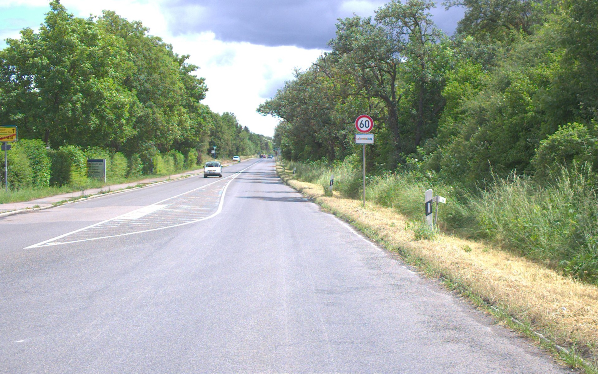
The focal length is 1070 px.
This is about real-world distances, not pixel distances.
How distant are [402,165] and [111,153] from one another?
35444mm

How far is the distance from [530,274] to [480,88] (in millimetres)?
24511

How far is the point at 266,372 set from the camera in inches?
308

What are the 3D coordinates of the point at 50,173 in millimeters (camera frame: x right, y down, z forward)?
(-12587, -496, 54575)

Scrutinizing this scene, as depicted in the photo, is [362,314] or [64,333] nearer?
[64,333]

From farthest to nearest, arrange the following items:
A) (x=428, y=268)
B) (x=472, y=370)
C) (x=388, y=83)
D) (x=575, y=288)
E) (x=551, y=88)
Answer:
(x=388, y=83), (x=551, y=88), (x=428, y=268), (x=575, y=288), (x=472, y=370)

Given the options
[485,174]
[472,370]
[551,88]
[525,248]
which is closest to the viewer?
[472,370]

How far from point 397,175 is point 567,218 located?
28.0m

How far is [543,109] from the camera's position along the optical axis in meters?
26.5

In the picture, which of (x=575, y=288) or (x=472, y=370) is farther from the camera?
(x=575, y=288)

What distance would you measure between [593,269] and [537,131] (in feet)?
45.1

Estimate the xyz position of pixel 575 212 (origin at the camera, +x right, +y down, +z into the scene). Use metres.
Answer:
(4.31, 0.44, 16.50)

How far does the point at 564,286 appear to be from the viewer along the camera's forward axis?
12859 mm

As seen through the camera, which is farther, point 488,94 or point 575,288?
point 488,94

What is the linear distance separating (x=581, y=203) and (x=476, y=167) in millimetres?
14657

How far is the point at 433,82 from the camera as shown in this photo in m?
45.2

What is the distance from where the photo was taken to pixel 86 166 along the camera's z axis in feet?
213

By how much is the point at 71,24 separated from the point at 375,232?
3741 cm

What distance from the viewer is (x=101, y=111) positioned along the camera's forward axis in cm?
5745

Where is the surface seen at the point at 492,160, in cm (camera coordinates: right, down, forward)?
(539, -63, 2935)

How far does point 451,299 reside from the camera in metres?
12.3

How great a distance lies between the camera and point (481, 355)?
28.5 ft

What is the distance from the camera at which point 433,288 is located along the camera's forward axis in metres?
13.4
